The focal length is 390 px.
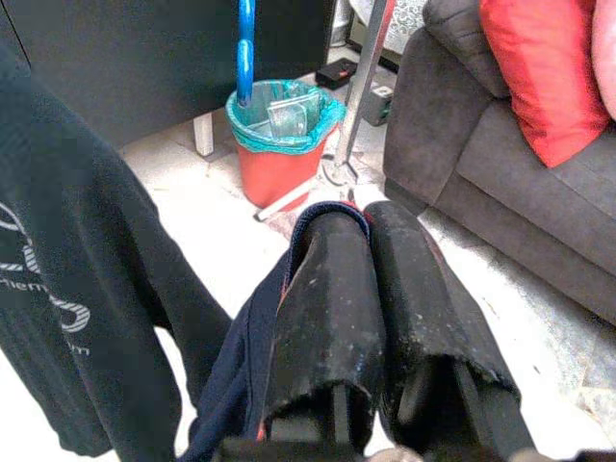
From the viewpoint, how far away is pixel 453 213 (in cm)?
95.0

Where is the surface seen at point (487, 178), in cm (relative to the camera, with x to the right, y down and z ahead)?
(37.2, -9.5, 81.0)

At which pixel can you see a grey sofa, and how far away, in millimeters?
[500,183], 792 millimeters

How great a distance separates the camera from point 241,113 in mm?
924

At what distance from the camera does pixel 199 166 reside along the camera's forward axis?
109.3 cm

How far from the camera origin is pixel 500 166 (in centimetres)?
77.6

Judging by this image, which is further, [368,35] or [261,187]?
[261,187]

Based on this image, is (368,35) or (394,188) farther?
(394,188)

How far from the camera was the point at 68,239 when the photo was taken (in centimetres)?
20.9

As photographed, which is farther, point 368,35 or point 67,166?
point 368,35

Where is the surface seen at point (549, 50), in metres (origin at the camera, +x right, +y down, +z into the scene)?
(0.377, -0.272, 0.612)

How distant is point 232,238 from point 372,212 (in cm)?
88.1

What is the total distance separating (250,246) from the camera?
93.5 centimetres

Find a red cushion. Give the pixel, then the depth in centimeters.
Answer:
(544, 67), 62.1 centimeters

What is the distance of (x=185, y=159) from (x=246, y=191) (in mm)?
255

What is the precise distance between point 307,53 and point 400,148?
0.36 metres

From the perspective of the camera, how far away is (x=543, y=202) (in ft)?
2.46

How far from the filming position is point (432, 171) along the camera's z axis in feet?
3.03

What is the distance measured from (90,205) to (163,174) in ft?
2.96
